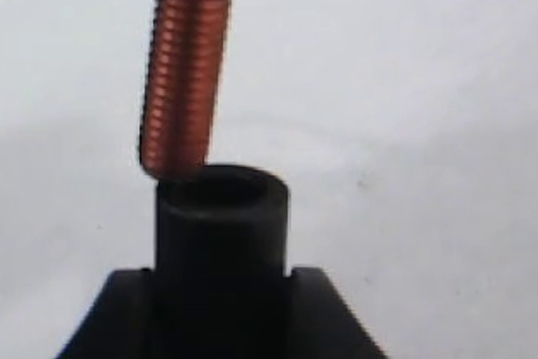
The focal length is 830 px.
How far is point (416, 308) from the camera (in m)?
0.258
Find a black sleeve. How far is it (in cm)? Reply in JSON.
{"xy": [220, 295], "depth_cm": 10.2}
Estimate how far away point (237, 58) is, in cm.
39.4
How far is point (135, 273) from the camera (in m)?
0.112
